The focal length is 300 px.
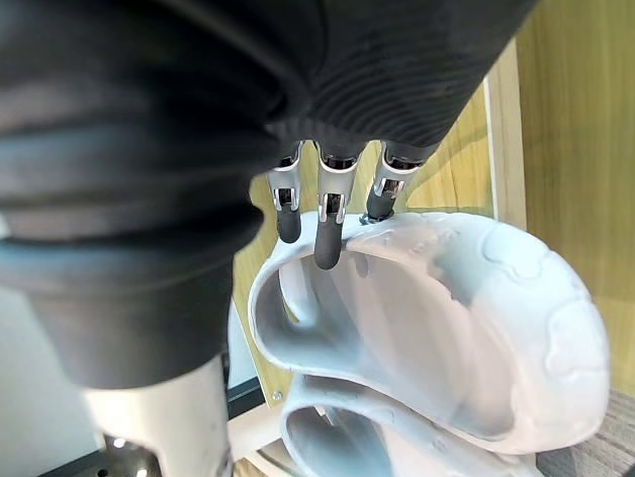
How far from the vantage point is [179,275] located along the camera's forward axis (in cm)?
4.8

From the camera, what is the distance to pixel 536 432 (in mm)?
117

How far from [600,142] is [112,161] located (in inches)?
9.84

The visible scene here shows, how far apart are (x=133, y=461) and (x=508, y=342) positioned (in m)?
0.125

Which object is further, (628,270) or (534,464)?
(628,270)

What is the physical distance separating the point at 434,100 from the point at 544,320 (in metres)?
0.100

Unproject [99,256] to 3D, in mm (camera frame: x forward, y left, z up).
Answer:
(42, 31, -3)

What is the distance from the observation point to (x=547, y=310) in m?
0.120

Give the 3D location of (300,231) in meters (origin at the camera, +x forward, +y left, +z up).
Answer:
(0.167, 0.009, 0.004)

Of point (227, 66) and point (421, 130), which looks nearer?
point (227, 66)

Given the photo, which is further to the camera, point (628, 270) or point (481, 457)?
point (628, 270)

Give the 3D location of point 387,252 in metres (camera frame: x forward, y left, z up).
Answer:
(0.143, -0.033, -0.007)

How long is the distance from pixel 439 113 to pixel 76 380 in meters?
0.095

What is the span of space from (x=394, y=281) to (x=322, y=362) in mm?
70

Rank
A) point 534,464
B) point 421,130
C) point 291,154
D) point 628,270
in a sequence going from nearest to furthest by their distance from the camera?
point 421,130, point 291,154, point 534,464, point 628,270

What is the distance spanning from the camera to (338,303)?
0.196 m

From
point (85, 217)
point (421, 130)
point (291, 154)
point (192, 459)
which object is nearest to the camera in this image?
point (85, 217)

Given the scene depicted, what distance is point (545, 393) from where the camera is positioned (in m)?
0.115

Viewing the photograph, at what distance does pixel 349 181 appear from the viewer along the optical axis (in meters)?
0.132

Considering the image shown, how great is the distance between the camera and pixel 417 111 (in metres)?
0.074

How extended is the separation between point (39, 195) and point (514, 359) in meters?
0.146

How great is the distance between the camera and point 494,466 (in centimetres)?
14.6

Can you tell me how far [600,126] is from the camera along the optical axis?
0.185 meters
